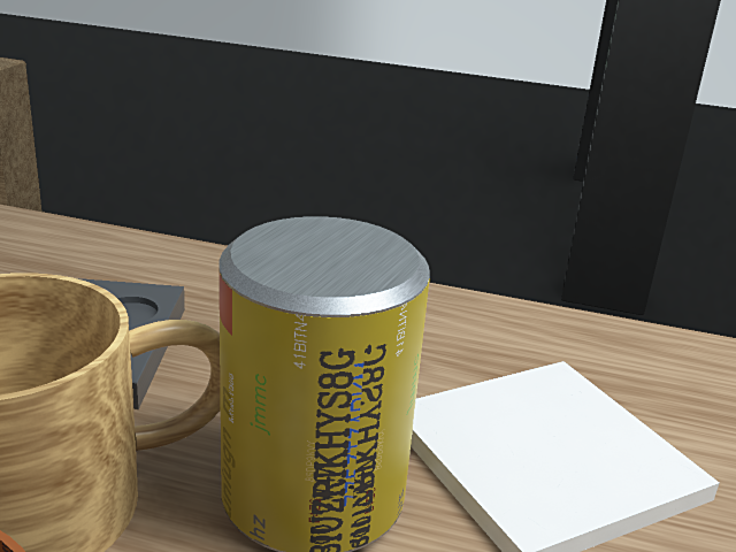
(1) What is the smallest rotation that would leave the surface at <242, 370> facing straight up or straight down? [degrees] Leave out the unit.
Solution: 90
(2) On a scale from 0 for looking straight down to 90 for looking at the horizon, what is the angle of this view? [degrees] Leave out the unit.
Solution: 64
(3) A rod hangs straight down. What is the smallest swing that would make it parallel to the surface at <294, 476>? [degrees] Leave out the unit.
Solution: 0
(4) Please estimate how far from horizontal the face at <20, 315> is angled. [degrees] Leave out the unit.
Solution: 90
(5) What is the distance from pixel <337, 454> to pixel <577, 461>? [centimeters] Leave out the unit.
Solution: 12
